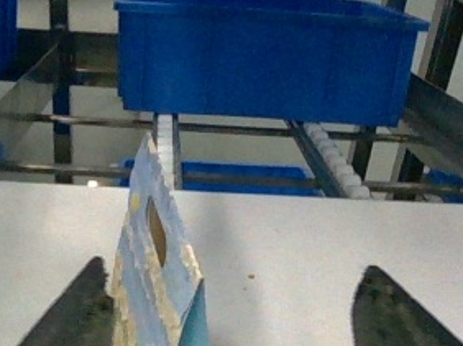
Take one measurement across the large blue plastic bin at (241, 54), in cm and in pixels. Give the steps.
Actual size ≈ 44.0 cm
Edge pixels: (119, 47), (409, 64)
Size in pixels = √((409 − 119)² + (64 − 47)²) = 290 px
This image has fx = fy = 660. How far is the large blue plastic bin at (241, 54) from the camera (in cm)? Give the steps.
Distance from the camera = focal length × actual size ÷ size in pixels = 660 × 44.0 ÷ 290 = 100.1 cm
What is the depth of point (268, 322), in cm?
46.6
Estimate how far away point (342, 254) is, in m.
0.540
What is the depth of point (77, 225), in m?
0.556
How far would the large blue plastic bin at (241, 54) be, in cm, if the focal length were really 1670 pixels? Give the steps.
Distance from the camera = focal length × actual size ÷ size in pixels = 1670 × 44.0 ÷ 290 = 253.4 cm
